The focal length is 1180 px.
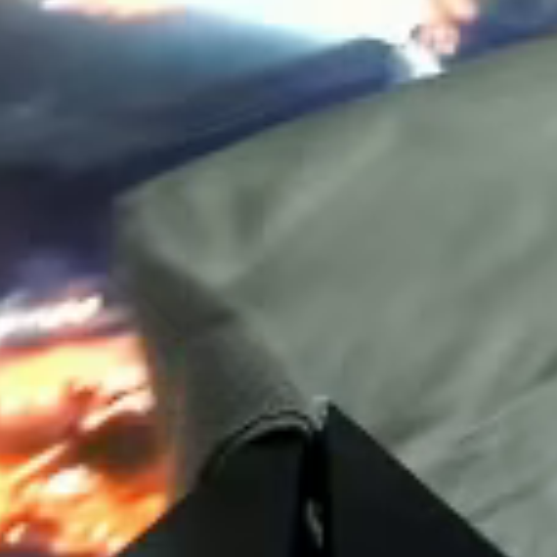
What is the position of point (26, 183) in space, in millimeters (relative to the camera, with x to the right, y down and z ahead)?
(-50, -19, 237)

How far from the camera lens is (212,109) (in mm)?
253

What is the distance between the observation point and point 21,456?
0.25 m

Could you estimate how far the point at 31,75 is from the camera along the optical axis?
23.3cm

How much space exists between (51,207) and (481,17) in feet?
0.37

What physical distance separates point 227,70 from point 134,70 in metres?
0.02

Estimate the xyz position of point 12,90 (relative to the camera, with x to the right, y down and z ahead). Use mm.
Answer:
(-52, -37, 232)

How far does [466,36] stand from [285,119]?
0.171 feet

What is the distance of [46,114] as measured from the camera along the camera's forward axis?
0.24m

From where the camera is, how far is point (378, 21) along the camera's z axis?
0.879 ft

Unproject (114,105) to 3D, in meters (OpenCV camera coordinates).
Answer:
(-0.034, -0.036, 0.242)

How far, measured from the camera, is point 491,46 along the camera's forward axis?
28.4 cm

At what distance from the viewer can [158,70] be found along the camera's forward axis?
0.25 m

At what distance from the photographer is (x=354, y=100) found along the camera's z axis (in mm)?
268

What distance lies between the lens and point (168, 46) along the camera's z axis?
0.805 feet
